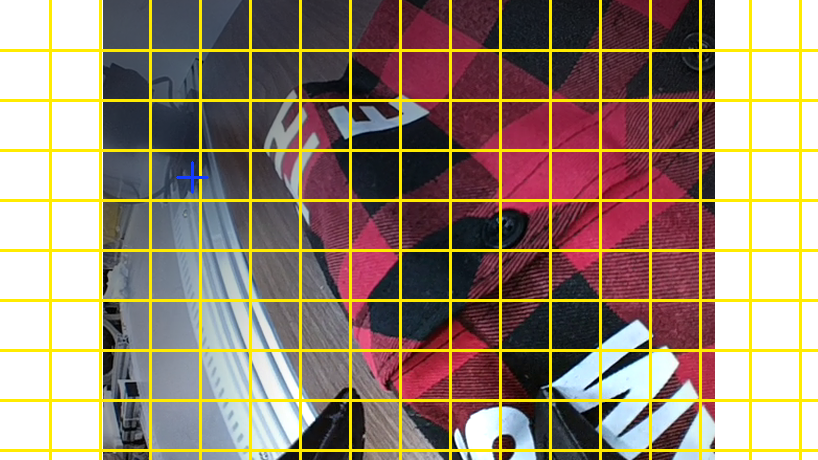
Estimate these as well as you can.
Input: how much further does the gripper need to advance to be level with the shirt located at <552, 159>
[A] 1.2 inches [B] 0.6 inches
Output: [A]
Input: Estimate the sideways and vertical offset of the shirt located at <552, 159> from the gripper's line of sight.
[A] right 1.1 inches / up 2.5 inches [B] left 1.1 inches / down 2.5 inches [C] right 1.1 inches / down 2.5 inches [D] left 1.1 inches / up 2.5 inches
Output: [A]
